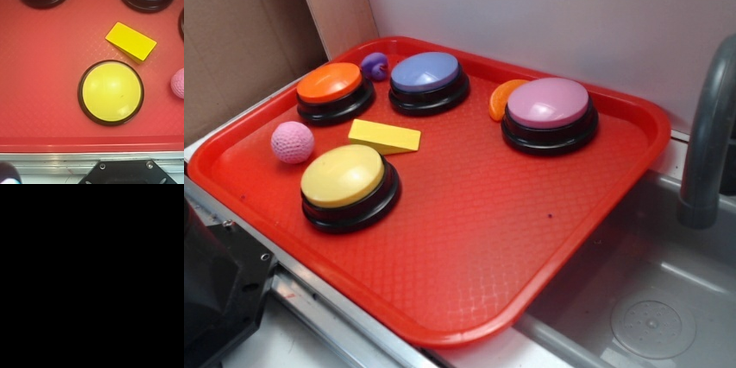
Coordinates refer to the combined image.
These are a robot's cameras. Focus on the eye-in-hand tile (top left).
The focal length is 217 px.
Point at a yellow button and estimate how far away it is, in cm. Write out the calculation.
Position in the image: (110, 92)
Endpoints: (90, 68), (131, 117)
Span in pixels = sqrt((131 - 90)**2 + (117 - 68)**2) = 64 px
True span ~ 7.8 cm
Depth = focal length * true span / span in pixels = 217 * 7.8 / 64 = 26.4 cm
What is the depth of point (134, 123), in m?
0.290
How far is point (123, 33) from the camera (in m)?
0.285
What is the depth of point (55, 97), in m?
0.292
